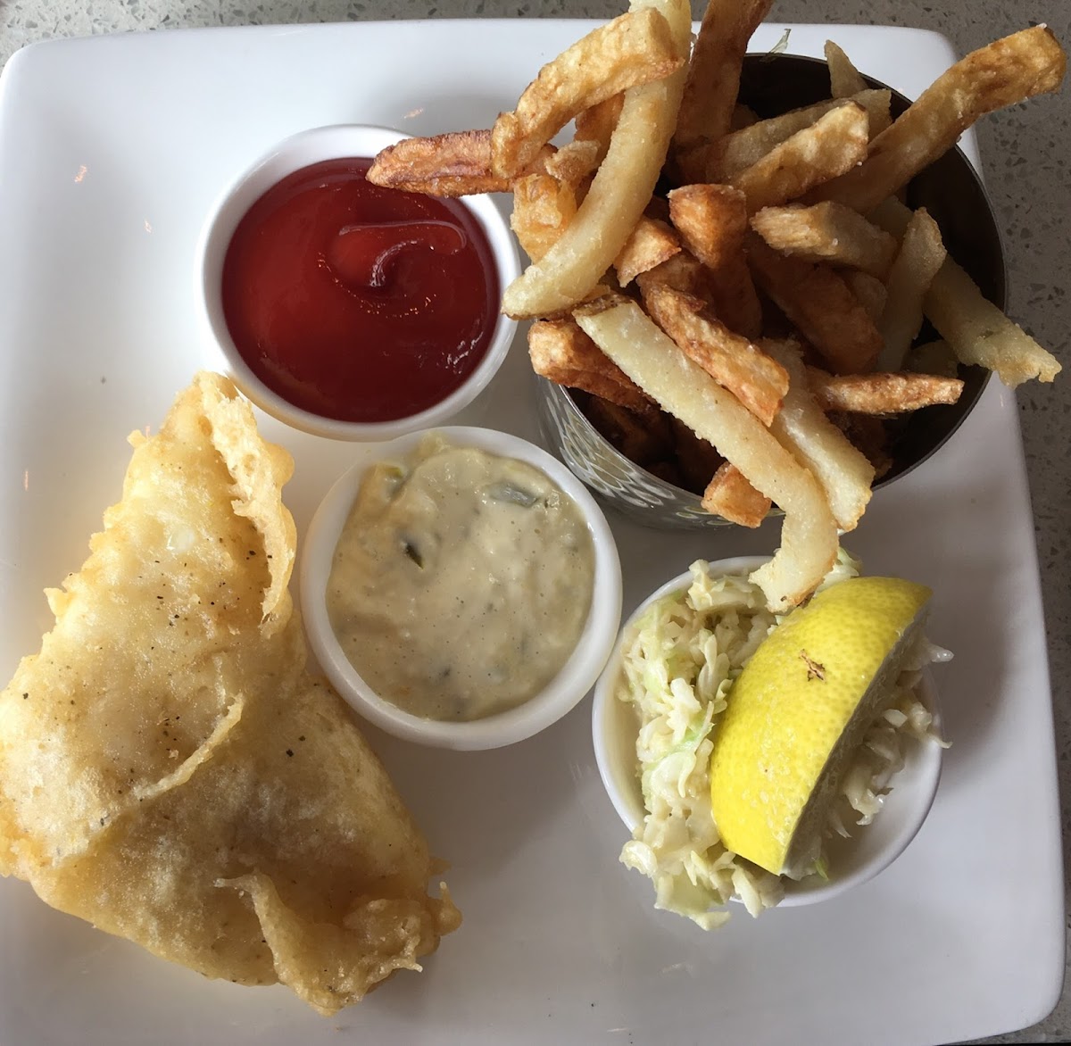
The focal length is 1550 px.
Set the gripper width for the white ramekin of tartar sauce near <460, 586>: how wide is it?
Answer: 6.5 cm.
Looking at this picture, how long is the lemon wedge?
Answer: 5.7 cm.
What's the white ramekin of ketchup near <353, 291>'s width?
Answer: 6.4 cm.
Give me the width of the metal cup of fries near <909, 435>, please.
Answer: 9.2 cm.
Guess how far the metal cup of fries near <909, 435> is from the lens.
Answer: 28.6 cm.
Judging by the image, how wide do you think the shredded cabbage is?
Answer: 5.7 cm.
